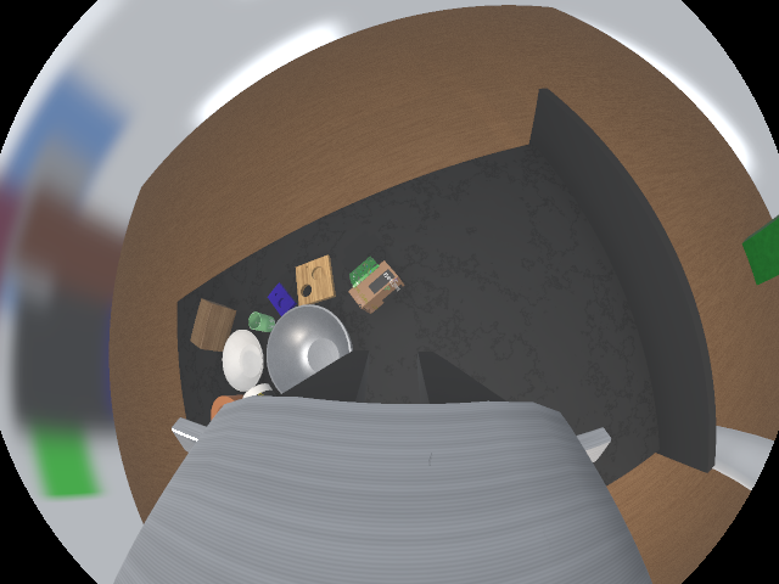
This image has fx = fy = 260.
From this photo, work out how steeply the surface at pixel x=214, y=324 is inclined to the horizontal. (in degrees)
90

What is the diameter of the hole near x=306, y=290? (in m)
0.024

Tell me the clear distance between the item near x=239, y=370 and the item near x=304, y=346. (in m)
0.042

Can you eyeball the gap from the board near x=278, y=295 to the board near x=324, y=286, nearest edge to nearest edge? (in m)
0.009

